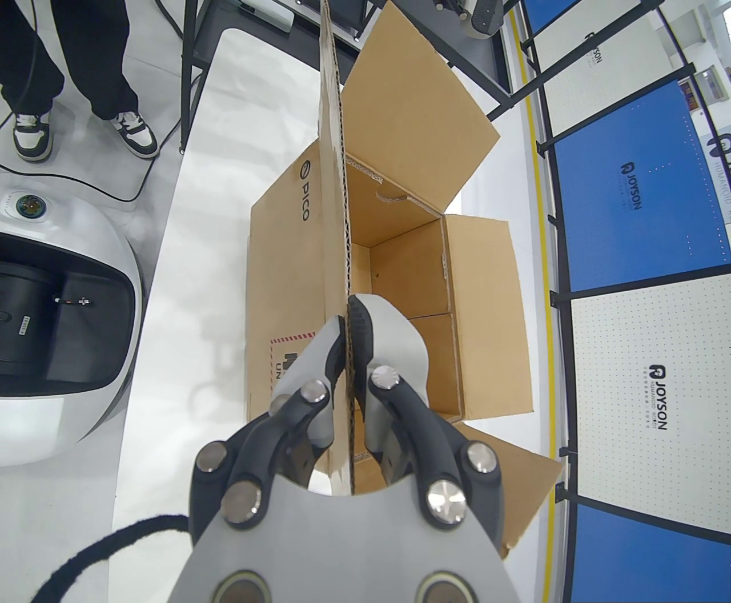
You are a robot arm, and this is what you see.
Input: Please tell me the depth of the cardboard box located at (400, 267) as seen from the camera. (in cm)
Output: 46.8
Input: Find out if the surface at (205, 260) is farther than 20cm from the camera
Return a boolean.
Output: true
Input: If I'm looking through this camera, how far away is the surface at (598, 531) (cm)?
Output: 162.2
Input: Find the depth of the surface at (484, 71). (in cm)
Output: 67.1
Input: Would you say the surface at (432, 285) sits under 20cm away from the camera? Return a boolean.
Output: false
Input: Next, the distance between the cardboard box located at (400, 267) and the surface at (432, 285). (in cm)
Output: 7.6
